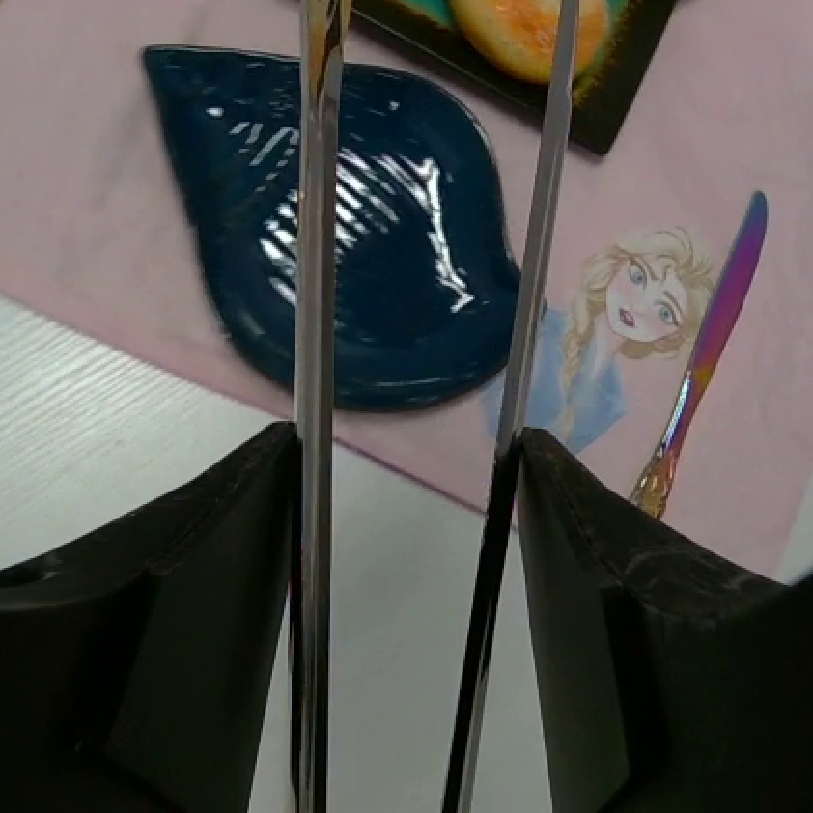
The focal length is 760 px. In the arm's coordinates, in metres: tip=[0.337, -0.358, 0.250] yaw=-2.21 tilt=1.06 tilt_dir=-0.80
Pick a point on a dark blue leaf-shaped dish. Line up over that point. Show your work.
Dark blue leaf-shaped dish: at (356, 253)
Spot straight below the gripper: (302, 459)
Error right in the image ≈ 0.020 m
Error up in the image ≈ 0.094 m
Image right, in the arm's axes = (cos(yaw), sin(yaw)) = (cos(-2.21), sin(-2.21)) = (-0.597, -0.803)
Image up, in the arm's axes = (-sin(yaw), cos(yaw)) = (0.803, -0.597)
Move = error right * image right + error up * image up = 0.020 * (-0.597, -0.803) + 0.094 * (0.803, -0.597) = (0.064, -0.072) m
New position = tip + move = (0.337, -0.358) + (0.064, -0.072) = (0.401, -0.430) m
Length of the move = sqrt(0.064^2 + (-0.072)^2) = 0.096 m
Lined up before moving (within 0.02 m)? 0.096 >= 0.02, so no
